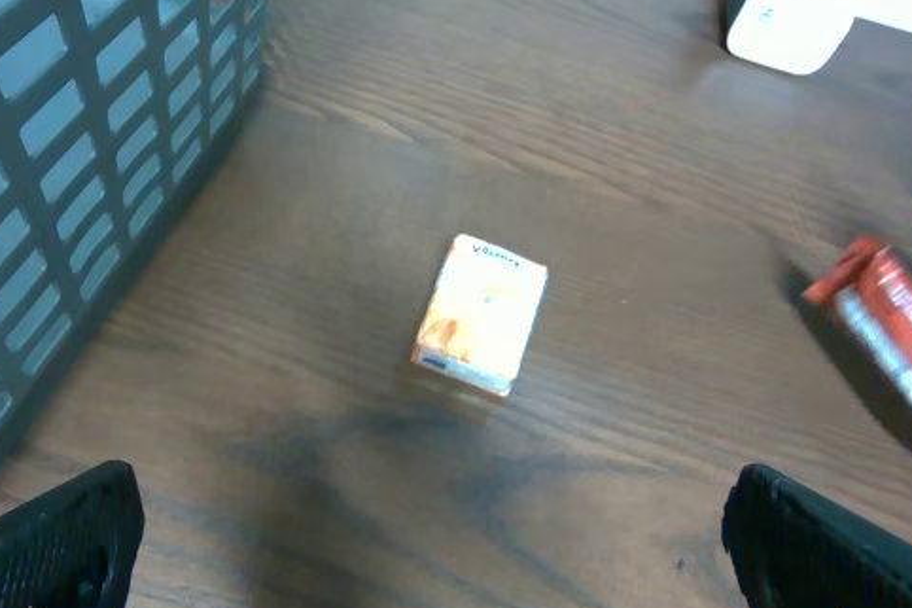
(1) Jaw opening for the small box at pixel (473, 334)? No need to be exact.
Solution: approx. 52 mm
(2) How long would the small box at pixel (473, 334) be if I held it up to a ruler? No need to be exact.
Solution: approx. 74 mm
